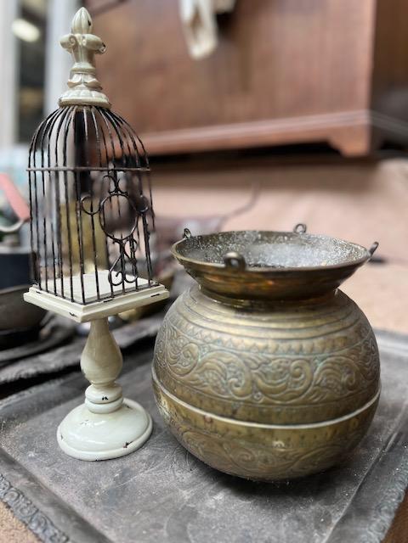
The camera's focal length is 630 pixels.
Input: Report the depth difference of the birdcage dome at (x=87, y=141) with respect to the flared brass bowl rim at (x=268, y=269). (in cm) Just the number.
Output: 13.4
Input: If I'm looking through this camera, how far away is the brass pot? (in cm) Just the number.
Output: 49.8
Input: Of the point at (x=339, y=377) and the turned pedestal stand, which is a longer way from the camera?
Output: turned pedestal stand
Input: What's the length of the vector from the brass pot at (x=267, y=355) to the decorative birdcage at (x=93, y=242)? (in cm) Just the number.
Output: 21.3
